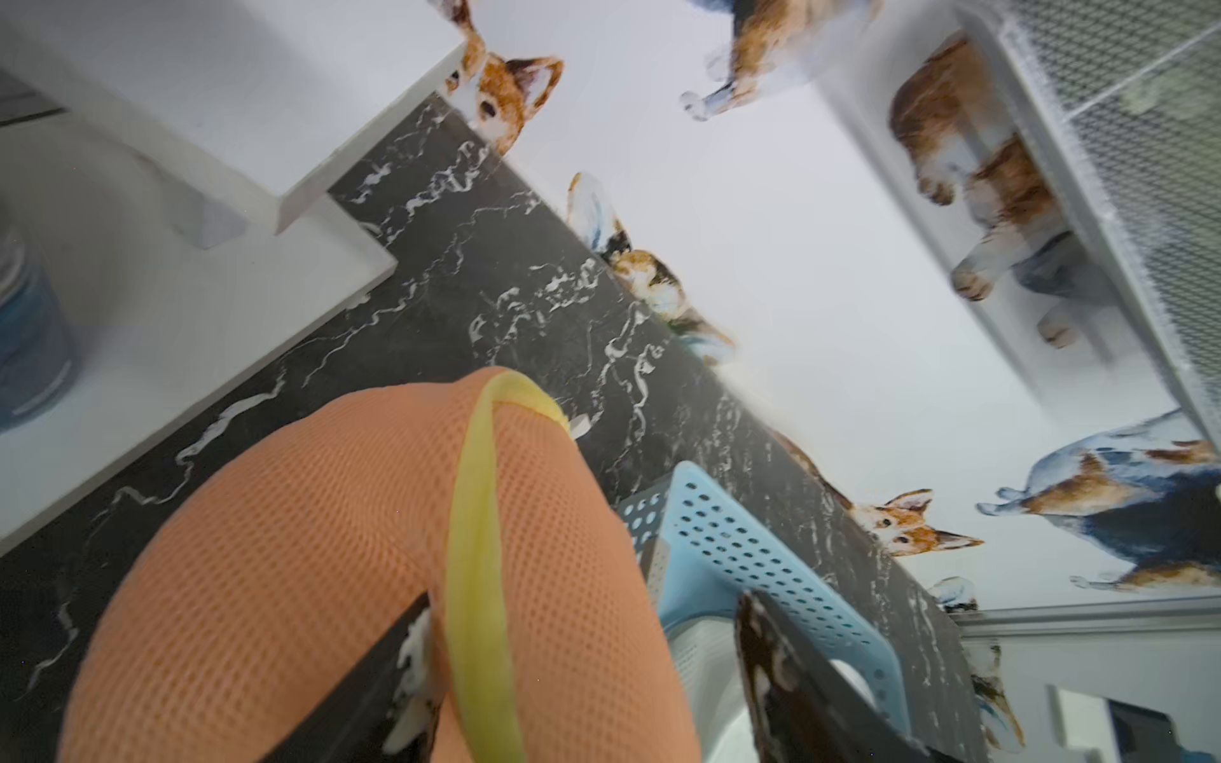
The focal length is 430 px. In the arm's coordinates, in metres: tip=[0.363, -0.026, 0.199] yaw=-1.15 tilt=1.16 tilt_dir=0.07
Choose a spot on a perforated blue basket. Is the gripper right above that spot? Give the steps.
Perforated blue basket: pixel (706, 549)
Going straight down, the gripper lands at: (368, 645)
Gap right in the picture ≈ 0.234 m
Gap up in the picture ≈ 0.067 m
Picture right, in the arm's axes = (cos(yaw), sin(yaw)) = (cos(-1.15), sin(-1.15)) = (0.408, -0.913)
Picture up, in the arm's axes = (-sin(yaw), cos(yaw)) = (0.913, 0.408)
Move = gap right × picture right + gap up × picture up = 0.234 × (0.408, -0.913) + 0.067 × (0.913, 0.408) = (0.157, -0.186) m
Target = tip + move = (0.363, -0.026) + (0.157, -0.186) = (0.520, -0.212) m
Length of the move = √(0.157² + (-0.186)²) = 0.243 m
Lined up (within 0.02 m)? 0.243 ≥ 0.02, so no
